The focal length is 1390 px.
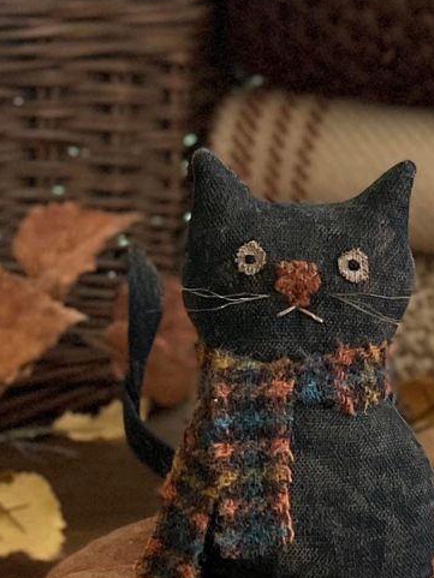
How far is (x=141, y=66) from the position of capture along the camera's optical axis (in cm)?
75

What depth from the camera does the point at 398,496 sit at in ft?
1.48

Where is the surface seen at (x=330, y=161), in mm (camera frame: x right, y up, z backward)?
(62, 69, -763)

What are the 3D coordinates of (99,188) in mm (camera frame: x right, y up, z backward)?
(-63, 54, -752)

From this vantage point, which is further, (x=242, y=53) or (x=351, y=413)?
(x=242, y=53)

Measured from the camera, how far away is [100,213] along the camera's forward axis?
26.5 inches

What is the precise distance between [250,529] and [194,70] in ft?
1.28

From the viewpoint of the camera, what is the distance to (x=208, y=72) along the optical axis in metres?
0.80

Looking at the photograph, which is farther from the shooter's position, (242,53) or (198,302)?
(242,53)

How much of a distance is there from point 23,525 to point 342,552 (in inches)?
8.2

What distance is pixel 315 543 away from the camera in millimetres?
442

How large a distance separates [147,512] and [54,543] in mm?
93

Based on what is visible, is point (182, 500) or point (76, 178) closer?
point (182, 500)

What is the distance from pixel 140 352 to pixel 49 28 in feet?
0.82

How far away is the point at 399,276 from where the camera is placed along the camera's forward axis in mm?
461

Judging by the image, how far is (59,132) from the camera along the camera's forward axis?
733mm

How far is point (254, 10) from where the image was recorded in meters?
0.75

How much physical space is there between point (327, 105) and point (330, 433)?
35 centimetres

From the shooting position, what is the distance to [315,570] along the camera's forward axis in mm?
443

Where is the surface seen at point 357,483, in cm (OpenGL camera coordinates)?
(5, -6, -45)

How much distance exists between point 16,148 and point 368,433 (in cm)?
33
